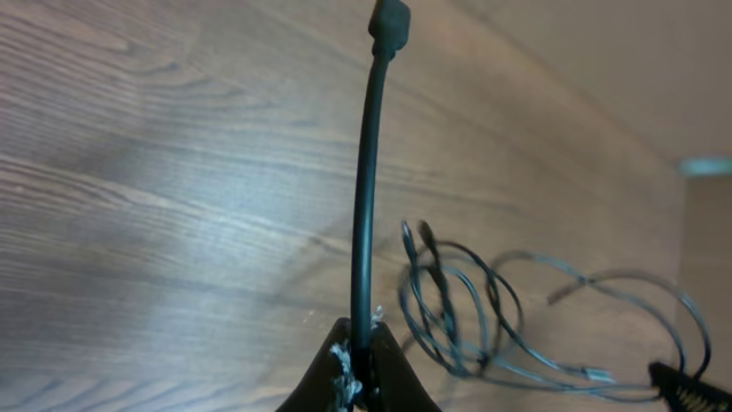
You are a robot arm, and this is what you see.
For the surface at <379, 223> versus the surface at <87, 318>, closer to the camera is the surface at <87, 318>.
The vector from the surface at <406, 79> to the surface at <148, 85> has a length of 29 centimeters.
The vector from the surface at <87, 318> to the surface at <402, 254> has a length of 32 centimeters.
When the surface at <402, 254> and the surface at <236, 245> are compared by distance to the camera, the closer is the surface at <236, 245>.
